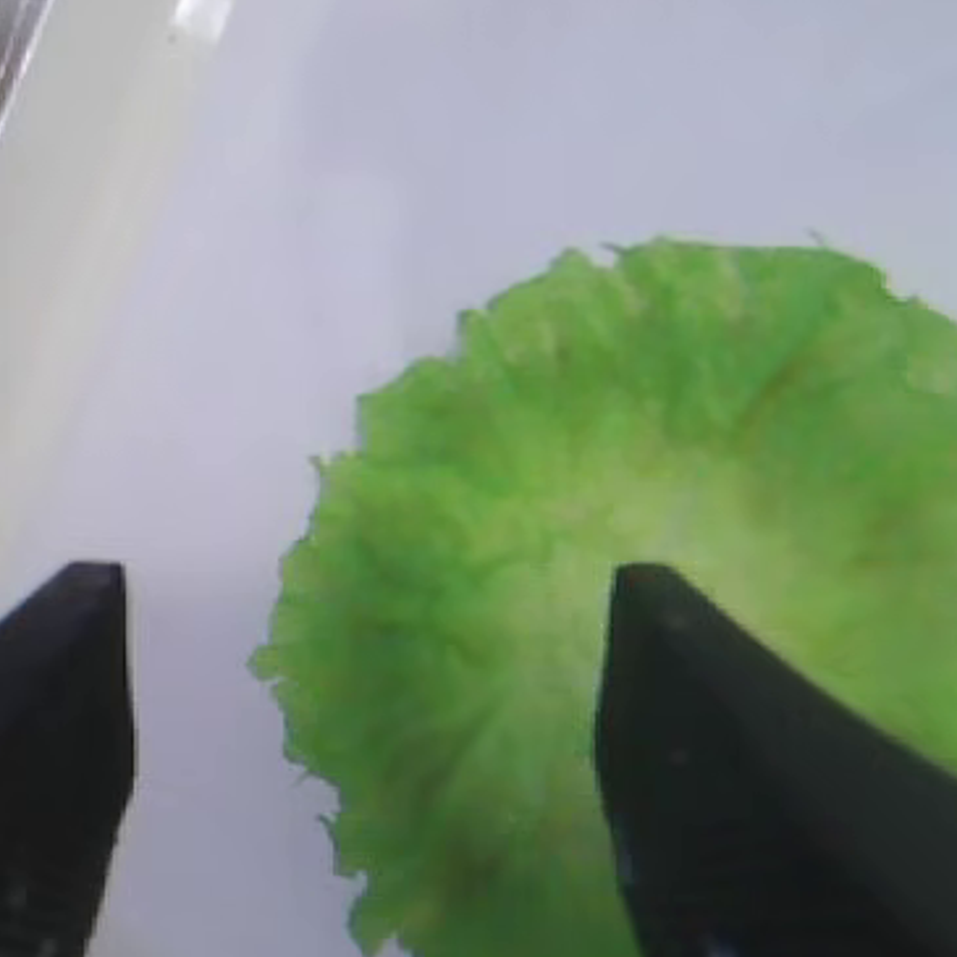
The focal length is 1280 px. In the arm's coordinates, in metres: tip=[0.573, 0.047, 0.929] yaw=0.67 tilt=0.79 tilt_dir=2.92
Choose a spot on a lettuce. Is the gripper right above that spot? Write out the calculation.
Lettuce: pixel (766, 423)
Spot straight below the gripper: (665, 660)
Error right in the image ≈ 0.023 m
Error up in the image ≈ 0.031 m
Image right, in the arm's axes = (cos(yaw), sin(yaw)) = (cos(0.67), sin(0.67)) = (0.784, 0.621)
Image up, in the arm's axes = (-sin(yaw), cos(yaw)) = (-0.621, 0.784)
Move = error right · image right + error up · image up = 0.023 · (0.784, 0.621) + 0.031 · (-0.621, 0.784) = (-0.001, 0.039) m
Target = tip + move = (0.573, 0.047) + (-0.001, 0.039) = (0.572, 0.086) m
Length of the move = √((-0.001)² + 0.039²) = 0.039 m
Lined up (within 0.02 m)? 0.039 ≥ 0.02, so no
